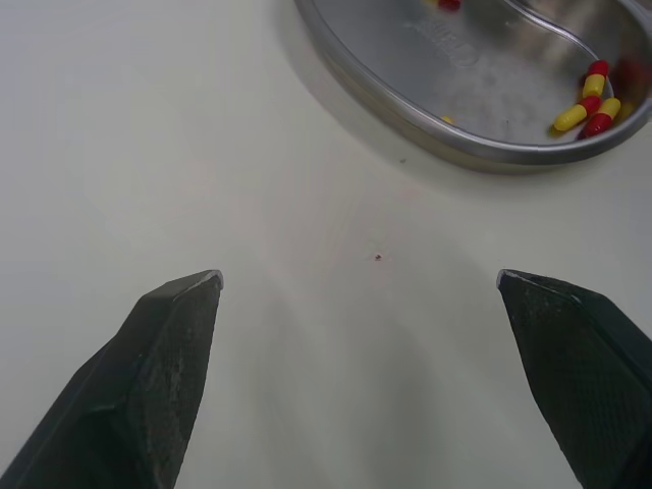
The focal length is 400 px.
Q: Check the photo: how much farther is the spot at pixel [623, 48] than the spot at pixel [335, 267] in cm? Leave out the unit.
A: 2.5
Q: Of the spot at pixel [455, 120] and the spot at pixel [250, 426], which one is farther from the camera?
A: spot at pixel [455, 120]
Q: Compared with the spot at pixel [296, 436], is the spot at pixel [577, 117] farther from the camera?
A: yes
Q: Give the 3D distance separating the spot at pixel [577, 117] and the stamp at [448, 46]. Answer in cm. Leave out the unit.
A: 6.8
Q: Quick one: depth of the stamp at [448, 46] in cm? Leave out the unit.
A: 19.5
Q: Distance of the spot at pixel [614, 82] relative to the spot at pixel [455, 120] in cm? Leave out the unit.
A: 7.5
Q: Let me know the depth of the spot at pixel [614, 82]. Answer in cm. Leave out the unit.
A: 17.9
